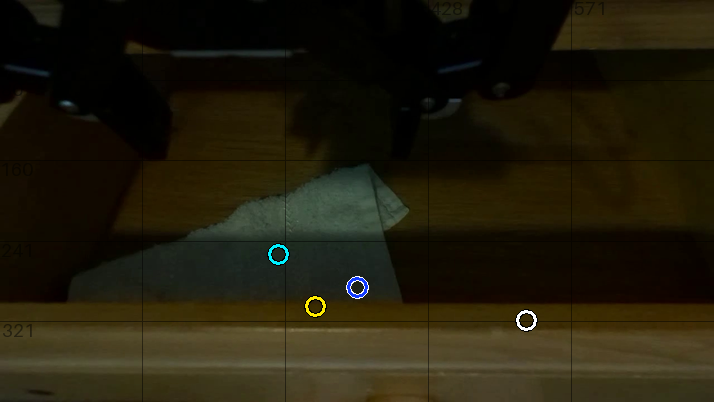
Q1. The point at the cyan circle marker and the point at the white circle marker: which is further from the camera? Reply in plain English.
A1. The point at the cyan circle marker is further.

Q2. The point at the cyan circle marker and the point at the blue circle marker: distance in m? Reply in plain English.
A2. I'd say 0.066 metres.

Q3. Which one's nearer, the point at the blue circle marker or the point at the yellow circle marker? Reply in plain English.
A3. That's the point at the yellow circle marker.

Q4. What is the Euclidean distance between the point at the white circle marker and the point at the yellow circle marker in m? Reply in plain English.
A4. ~0.075 metres

